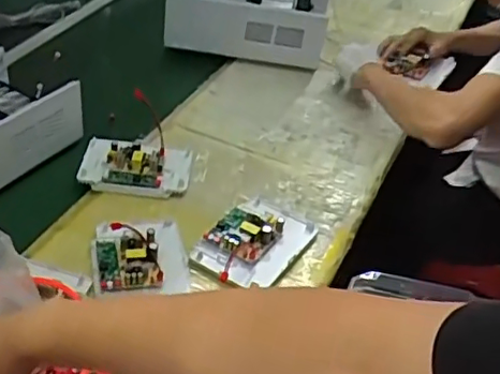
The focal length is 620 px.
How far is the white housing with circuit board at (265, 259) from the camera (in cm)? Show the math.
Edge pixels: (189, 260), (317, 232)
Actual span ≈ 20.4 cm
Span in pixels = √((317 − 189)² + (260 − 232)²) = 131 px
Distance = focal length × actual span / span in pixels = 620 × 20.4 / 131 = 96.5 cm
